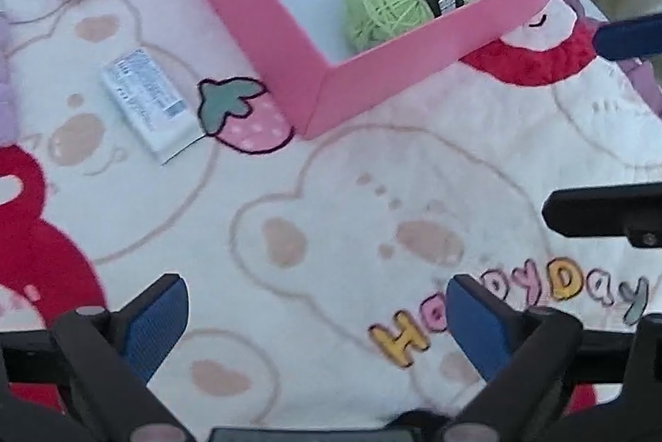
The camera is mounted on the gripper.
Q: Is pulling the white packet @ x=150, y=98 to the left in the photo a way to move it away from the green yarn ball?
A) no
B) yes
A: B)
Q: If the green yarn ball were spun around to face directly toward the white packet @ x=150, y=98, which side of the picture would it be facing, right or left?
A) right
B) left
A: B)
